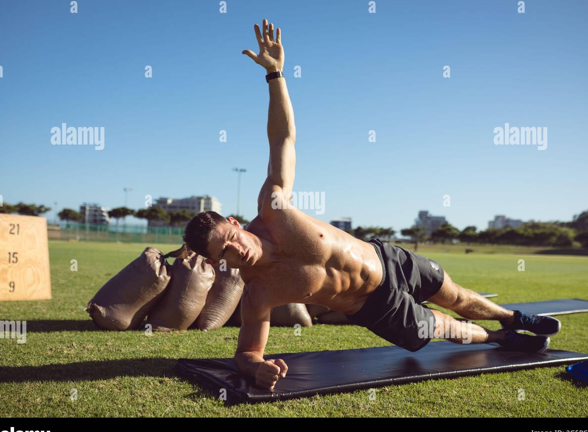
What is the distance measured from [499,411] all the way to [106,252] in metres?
28.9

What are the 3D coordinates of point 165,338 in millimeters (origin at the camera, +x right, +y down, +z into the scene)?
(-1539, 1478, 5191)

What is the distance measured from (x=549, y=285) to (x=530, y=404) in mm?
12527

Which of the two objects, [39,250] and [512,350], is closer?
[512,350]

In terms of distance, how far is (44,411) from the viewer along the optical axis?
284 centimetres

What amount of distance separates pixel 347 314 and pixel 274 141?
1689mm

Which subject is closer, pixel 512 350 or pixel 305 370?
pixel 305 370

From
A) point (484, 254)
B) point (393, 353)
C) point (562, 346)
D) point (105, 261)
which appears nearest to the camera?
point (393, 353)

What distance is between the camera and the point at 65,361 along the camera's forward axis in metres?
4.10

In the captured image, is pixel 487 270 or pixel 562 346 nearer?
pixel 562 346

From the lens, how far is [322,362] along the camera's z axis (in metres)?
4.13

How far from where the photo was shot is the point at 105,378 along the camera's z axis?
3.56m

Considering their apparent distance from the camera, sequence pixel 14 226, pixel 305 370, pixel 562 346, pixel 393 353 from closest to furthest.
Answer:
pixel 305 370
pixel 393 353
pixel 562 346
pixel 14 226

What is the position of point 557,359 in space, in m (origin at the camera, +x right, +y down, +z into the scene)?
(2.72, 1.48, 4.42)

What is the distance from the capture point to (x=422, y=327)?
388cm

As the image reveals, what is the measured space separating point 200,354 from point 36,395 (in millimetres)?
1724

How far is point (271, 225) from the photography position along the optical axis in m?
3.46

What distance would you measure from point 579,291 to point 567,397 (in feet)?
34.8

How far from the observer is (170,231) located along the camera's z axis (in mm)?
56414

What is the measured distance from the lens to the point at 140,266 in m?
5.62

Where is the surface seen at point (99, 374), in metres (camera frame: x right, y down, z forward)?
(-1.65, 1.35, 3.68)

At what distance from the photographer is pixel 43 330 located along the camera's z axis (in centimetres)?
556

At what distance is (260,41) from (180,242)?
5363cm
